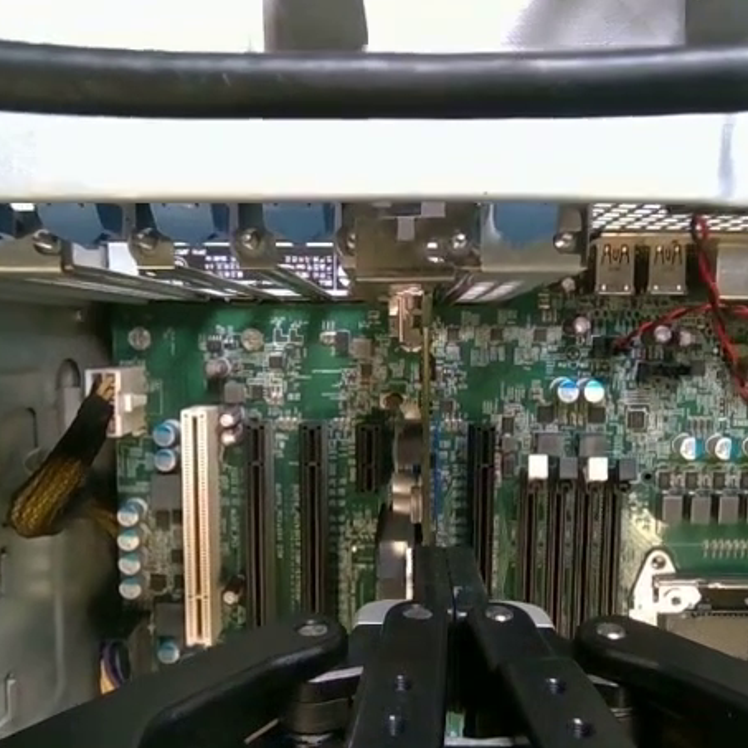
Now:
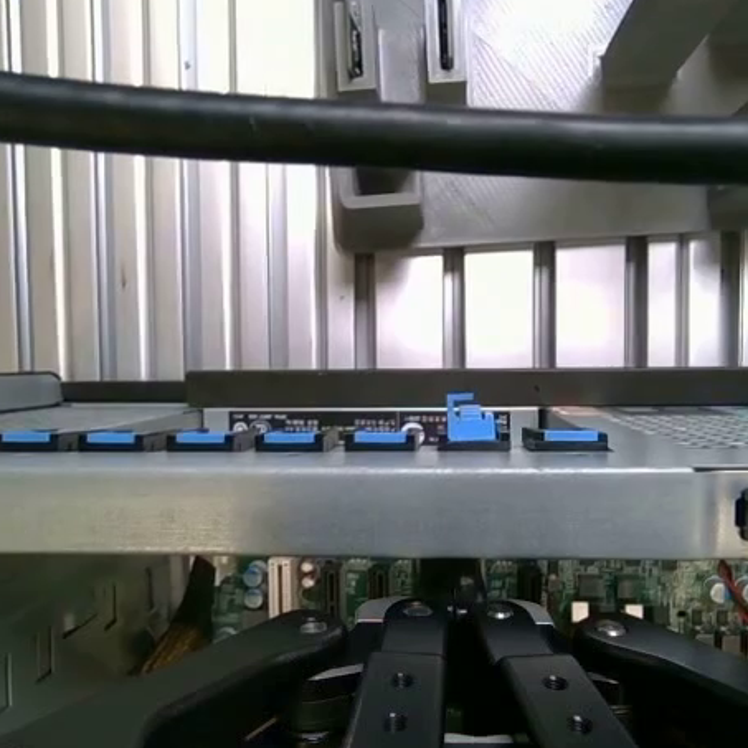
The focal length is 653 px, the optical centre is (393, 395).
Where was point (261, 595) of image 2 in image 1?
[174, 456]
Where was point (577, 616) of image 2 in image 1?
[534, 470]
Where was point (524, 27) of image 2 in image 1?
out of view
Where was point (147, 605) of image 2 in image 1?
[30, 448]
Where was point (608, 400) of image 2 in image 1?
hidden
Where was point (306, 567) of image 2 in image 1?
[226, 420]
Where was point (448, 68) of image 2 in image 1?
out of view
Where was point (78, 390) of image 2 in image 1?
out of view
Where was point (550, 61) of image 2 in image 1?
out of view
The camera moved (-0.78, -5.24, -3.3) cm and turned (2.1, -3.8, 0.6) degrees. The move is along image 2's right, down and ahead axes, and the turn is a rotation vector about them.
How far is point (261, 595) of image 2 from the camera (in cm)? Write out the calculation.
Match in image 1: (174, 456)
Lens distortion: small
With the camera's turn undone = (174, 456) rotated by (-2.1, 3.8, -0.6) degrees = (221, 481)
Parallax in y = 481 - 595 = -114 px
Pixels from centre = 481 - 395 = 86 px
Depth = (focal length * move down - pixels from centre * move ahead) / parallax = (653 * (-5.24) - 86 * (-3.3)) / (-114) = (-3421.72 - (-283.8)) / (-114) = -3137.92 / (-114) = 27.5 cm
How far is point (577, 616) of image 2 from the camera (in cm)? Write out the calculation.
Match in image 1: (534, 470)
Lens distortion: small
With the camera's turn undone = (534, 470) rotated by (-2.1, 3.8, -0.6) degrees = (582, 494)
Parallax in y = 494 - 616 = -122 px
Pixels from centre = 494 - 395 = 99 px
Depth = (focal length * move down - pixels from centre * move ahead) / parallax = (653 * (-5.24) - 99 * (-3.3)) / (-122) = (-3421.72 - (-326.7)) / (-122) = -3095.02 / (-122) = 25.4 cm
